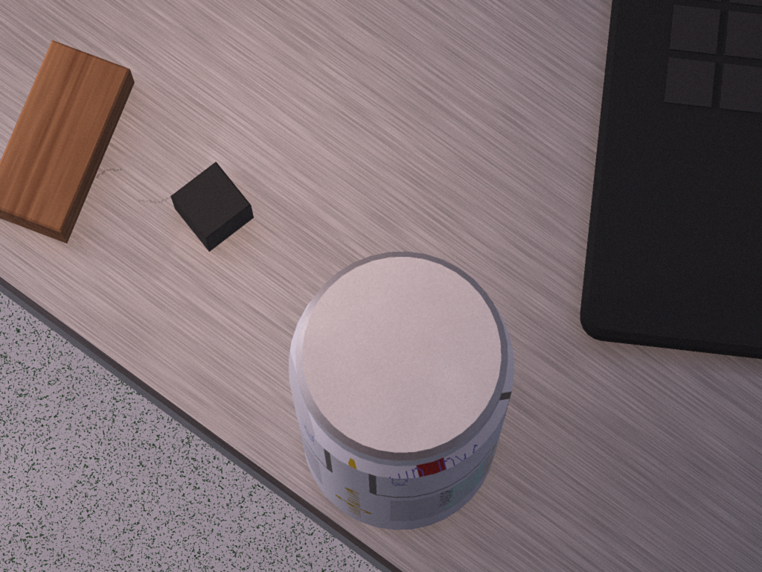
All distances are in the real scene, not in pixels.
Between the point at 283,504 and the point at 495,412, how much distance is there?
872 millimetres

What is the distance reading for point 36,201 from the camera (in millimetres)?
895

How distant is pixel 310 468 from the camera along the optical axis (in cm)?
87.0

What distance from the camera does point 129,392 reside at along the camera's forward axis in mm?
1638

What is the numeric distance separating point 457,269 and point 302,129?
18.0cm

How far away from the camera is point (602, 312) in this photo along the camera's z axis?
2.929ft

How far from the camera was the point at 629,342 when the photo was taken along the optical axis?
89.7 cm

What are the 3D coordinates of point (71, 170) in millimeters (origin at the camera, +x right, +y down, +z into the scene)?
(-105, -39, 897)

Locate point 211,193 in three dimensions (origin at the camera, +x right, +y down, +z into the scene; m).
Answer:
(-0.057, -0.031, 0.894)

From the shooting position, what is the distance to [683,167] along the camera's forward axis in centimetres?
90.3

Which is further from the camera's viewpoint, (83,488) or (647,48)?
(83,488)

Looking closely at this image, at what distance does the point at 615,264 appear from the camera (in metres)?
0.896

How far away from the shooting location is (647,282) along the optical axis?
89.5 cm

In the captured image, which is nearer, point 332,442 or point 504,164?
point 332,442

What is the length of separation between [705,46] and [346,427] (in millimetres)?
240

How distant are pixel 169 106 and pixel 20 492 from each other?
2.442 feet

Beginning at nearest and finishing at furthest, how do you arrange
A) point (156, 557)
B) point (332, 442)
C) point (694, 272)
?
point (332, 442) → point (694, 272) → point (156, 557)
